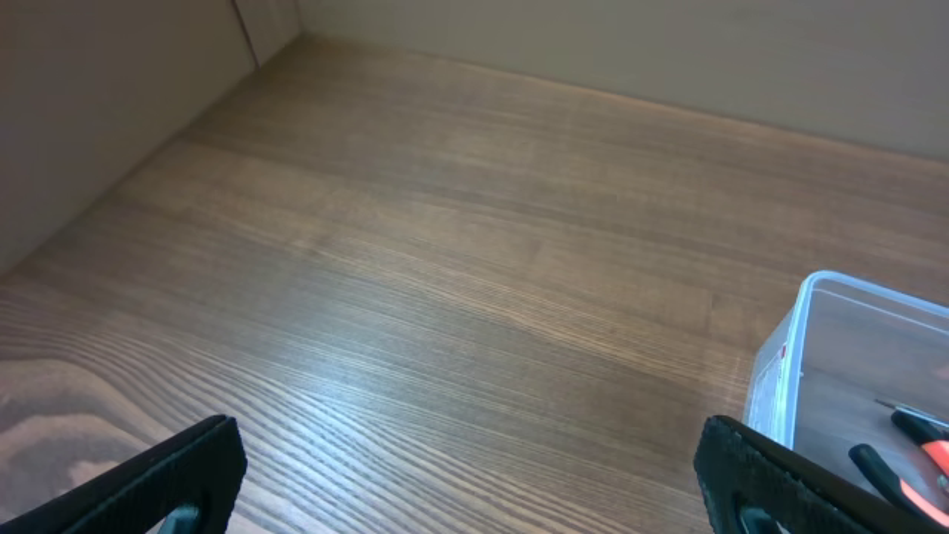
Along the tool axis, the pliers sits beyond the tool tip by 19.7 centimeters.
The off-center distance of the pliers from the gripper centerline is 32.2 centimeters to the right.
